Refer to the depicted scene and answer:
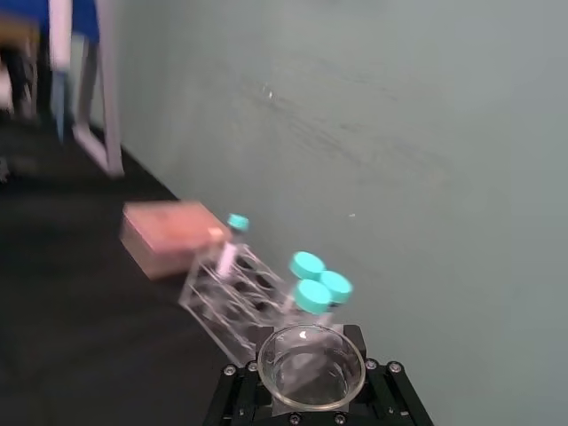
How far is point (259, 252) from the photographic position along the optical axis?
91.0 cm

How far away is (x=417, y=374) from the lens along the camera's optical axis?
676 millimetres

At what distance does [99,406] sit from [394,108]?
623mm

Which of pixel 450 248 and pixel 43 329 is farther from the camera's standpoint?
pixel 450 248

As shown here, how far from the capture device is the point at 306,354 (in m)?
0.15

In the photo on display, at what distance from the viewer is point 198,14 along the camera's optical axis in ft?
3.15

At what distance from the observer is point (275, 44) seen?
805 mm

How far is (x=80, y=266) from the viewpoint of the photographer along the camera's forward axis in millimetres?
403

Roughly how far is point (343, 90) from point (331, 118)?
61 mm

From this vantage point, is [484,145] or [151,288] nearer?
[151,288]

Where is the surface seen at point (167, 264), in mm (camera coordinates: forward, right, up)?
(435, -145, -64)

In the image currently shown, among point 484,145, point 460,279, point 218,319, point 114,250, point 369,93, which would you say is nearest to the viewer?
point 218,319

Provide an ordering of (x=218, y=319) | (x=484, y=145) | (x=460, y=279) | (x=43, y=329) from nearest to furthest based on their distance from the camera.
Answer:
(x=43, y=329) → (x=218, y=319) → (x=484, y=145) → (x=460, y=279)

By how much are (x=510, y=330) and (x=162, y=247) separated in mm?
563

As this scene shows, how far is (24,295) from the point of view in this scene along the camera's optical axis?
13.51 inches

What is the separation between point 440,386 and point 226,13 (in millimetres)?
979

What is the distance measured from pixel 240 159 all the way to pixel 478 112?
55.8cm

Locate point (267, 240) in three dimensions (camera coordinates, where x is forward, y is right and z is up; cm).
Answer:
(88.7, -4.0, -6.9)

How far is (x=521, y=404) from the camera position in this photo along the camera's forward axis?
0.57 metres

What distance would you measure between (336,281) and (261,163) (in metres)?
0.57

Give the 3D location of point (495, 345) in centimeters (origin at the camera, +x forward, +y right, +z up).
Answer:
(58.8, 36.1, -22.4)

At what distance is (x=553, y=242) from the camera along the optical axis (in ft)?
1.72
